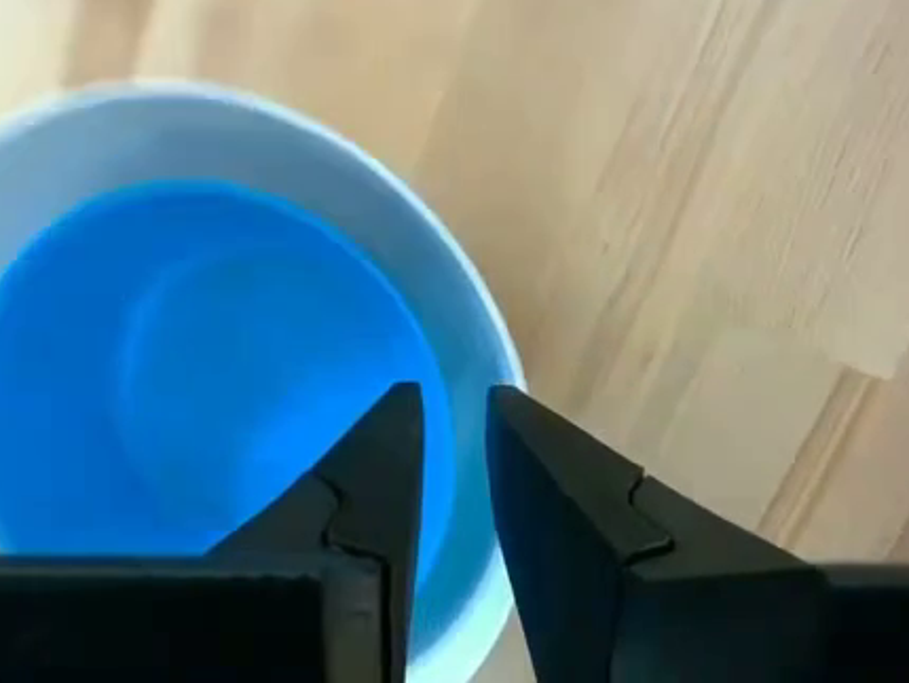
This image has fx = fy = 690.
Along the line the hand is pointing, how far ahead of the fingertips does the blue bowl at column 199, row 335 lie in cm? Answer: 8.6
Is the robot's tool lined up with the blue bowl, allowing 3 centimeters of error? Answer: no
